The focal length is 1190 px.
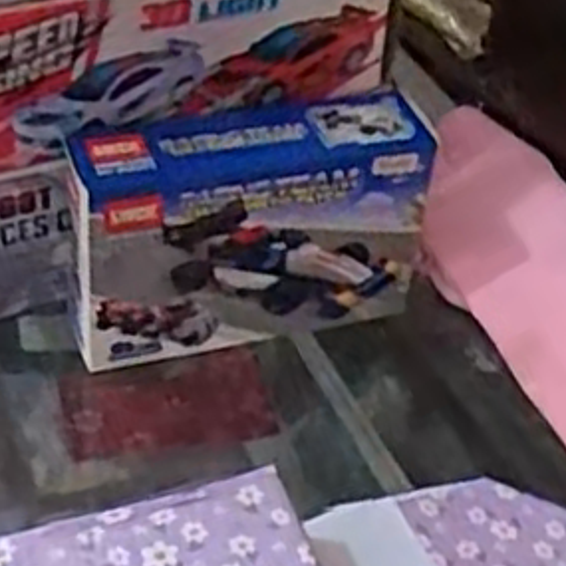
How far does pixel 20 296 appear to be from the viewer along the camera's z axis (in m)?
0.500

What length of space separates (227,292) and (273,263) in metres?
0.022

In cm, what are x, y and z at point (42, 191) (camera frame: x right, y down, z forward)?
(-9.7, -3.7, 47.9)

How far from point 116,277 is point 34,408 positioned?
1.403 feet

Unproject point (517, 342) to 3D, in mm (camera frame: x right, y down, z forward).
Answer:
(98, 25, 500)

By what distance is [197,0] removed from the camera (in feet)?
1.505

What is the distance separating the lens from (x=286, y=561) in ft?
1.265

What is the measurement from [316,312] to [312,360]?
354 millimetres

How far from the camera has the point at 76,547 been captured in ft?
1.241

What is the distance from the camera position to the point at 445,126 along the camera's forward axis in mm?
574

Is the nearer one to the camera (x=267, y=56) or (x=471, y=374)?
(x=267, y=56)

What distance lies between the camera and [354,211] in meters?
0.487

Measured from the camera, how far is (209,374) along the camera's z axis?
76.8 centimetres

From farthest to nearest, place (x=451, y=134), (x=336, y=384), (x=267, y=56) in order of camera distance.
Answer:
(x=336, y=384) → (x=451, y=134) → (x=267, y=56)

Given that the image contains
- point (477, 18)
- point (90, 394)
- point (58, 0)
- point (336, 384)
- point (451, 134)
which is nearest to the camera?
point (58, 0)

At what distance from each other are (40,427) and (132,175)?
469mm

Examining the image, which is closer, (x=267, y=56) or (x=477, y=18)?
(x=267, y=56)

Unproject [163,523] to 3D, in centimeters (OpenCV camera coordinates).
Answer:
(-3.8, 7.7, 38.9)

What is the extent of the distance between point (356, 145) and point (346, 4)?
0.066 m

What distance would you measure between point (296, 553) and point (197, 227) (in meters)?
0.135

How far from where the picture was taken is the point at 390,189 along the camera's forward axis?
48.6cm

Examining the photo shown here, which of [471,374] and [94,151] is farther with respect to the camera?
[471,374]

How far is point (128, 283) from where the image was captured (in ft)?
1.530
